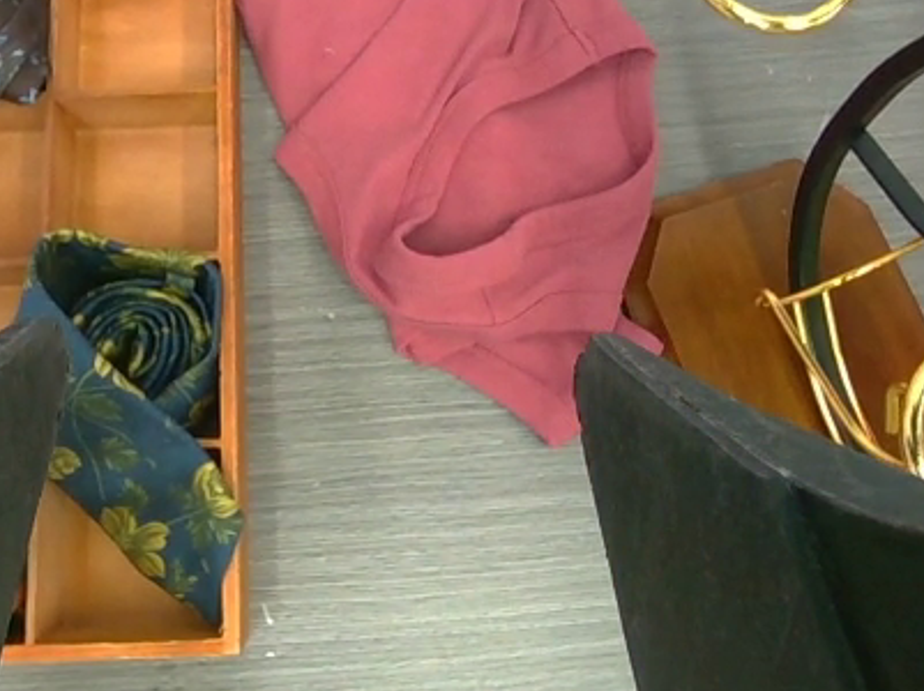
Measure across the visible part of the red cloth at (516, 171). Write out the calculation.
Real size ≈ 17.9 cm
Opposite edges: (317, 221), (654, 137)
Apparent size = √((654 - 317)² + (221 - 137)²) = 347 px
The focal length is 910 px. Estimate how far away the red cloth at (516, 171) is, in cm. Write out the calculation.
Depth = focal length · real size / apparent size = 910 · 17.9 / 347 = 46.9 cm
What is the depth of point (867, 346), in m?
0.44
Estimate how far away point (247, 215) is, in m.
0.47
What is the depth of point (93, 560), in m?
0.42
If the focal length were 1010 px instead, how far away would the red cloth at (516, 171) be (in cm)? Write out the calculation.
Depth = focal length · real size / apparent size = 1010 · 17.9 / 347 = 52.1 cm
